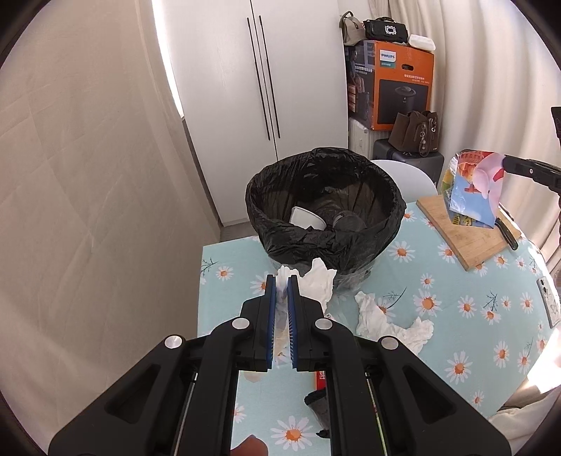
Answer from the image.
Q: How far do you reckon the white cup at x=306, y=218 is from the spot at x=188, y=257? Measure in centimetres. Roughly is fine. Format: JSON
A: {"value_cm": 65}
Q: Give a pixel on the daisy tablecloth, and its distance along the optical axis in centimetres. Format: JSON
A: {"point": [456, 316], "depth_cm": 29}
Q: Find the black liner. Give the pixel, then the depth in centimetres. Format: JSON
A: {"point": [324, 207], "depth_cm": 49}
Q: For the log: distance between the crumpled white tissue at x=317, y=281 and the spot at x=214, y=342? Measure in centimetres. Roughly is fine. Format: JSON
A: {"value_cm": 9}
Q: distance camera the spot at x=224, y=227
Measure in centimetres. Roughly is fine. Format: JSON
A: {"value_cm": 169}
